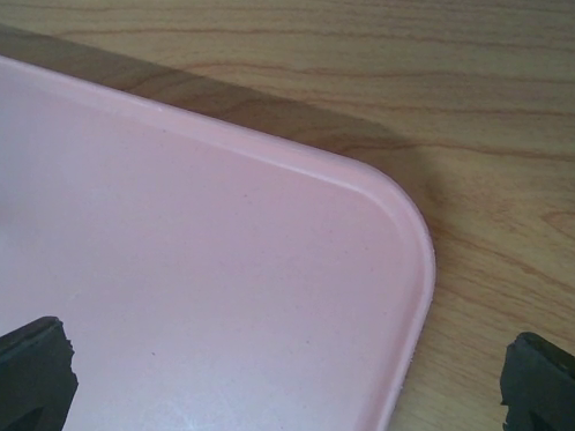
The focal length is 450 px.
<question>How far is the surface at (480, 103) from the surface at (320, 9) (mm)? Use a full sentence.</question>
<answer>The segment joining the surface at (480, 103) and the surface at (320, 9) has a length of 64 mm.</answer>
<question>How far from the camera would you say the surface at (524, 72) is (mm)? Use a full sentence.</question>
<answer>The camera is separated from the surface at (524, 72) by 135 mm.</answer>
<question>Is the surface at (508, 52) less than 200 mm from the camera?</question>
<answer>yes</answer>
<question>Please report the distance between the lens and the surface at (320, 9). Measure in mm. Use a full sentence.</question>
<answer>Looking through the camera, the surface at (320, 9) is about 157 mm away.</answer>
